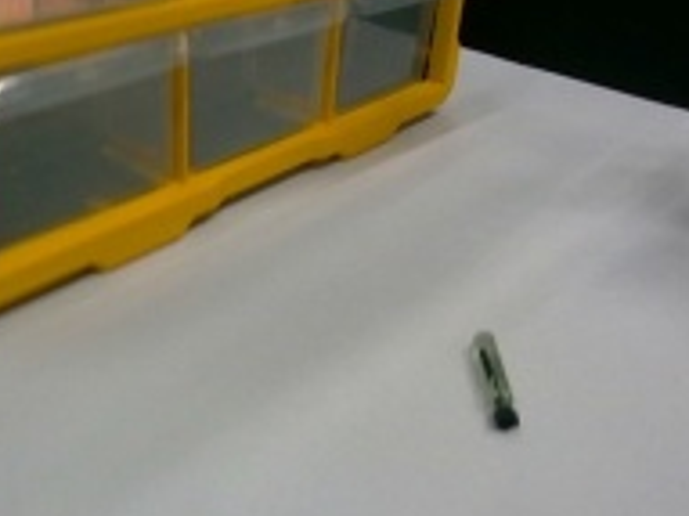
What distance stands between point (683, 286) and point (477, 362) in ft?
0.445

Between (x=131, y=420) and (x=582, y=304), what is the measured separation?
0.220 m

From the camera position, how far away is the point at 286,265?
39.0cm

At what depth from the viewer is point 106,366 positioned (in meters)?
0.313

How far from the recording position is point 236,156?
1.420 feet

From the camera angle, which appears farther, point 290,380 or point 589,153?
point 589,153

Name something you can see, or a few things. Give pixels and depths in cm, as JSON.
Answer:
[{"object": "vial", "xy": [499, 384], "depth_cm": 32.1}, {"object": "organiser", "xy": [37, 81], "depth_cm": 29.9}]

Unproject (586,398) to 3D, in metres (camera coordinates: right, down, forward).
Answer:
(0.096, 0.056, 0.330)

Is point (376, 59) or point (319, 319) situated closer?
point (319, 319)

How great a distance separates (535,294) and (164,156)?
19.5cm

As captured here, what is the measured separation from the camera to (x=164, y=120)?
378mm

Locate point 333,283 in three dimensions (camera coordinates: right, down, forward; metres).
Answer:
(-0.006, 0.012, 0.382)

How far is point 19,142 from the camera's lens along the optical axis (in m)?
0.314

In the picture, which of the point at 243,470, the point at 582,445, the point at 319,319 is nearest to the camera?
the point at 243,470

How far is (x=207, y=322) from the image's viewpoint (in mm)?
344

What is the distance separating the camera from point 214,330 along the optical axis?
0.341 meters

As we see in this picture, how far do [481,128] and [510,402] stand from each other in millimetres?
298

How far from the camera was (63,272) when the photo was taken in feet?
1.132
